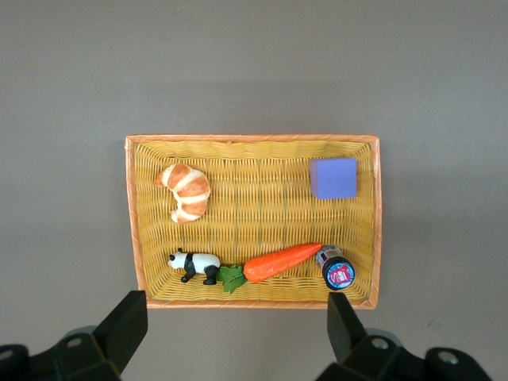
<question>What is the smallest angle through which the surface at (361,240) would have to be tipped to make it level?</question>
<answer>about 67 degrees</answer>
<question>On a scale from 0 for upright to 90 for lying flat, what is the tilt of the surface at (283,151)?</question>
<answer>about 27 degrees</answer>
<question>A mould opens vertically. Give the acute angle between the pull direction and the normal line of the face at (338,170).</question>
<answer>about 1 degree</answer>
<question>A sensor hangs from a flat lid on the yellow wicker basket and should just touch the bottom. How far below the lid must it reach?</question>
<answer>about 6.3 cm</answer>
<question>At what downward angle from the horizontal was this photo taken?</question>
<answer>about 83 degrees</answer>
